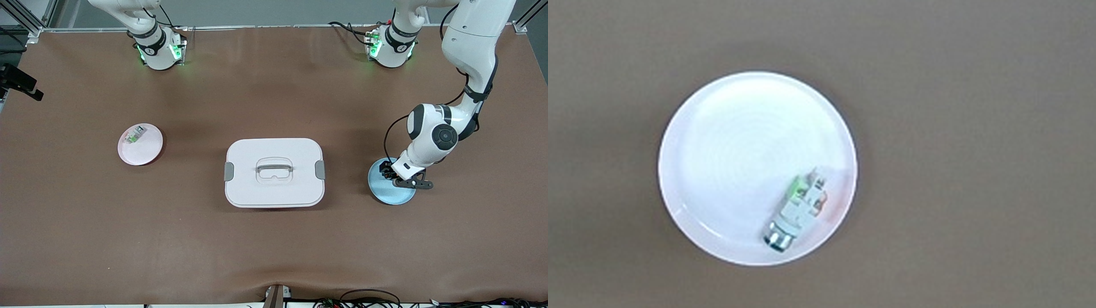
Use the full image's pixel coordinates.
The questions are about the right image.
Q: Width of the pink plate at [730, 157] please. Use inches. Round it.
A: about 7 in
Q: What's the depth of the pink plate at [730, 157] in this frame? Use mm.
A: about 648 mm
